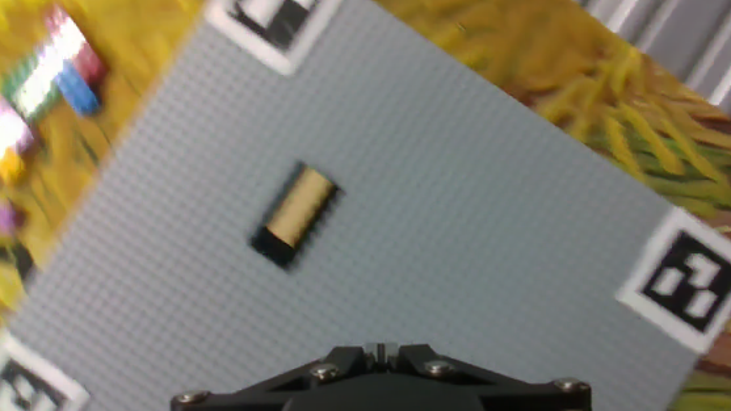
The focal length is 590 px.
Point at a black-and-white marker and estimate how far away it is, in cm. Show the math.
Pixel: (696, 272)
Endpoints: (659, 325), (718, 234)
Apparent size = sqrt((718 - 659)^2 + (325 - 234)^2) = 108 px
Physical size: about 7.1 cm
Depth = focal length * physical size / apparent size = 590 * 7.1 / 108 = 38.8 cm
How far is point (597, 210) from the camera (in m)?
0.38
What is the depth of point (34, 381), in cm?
37.2
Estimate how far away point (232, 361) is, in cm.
37.6
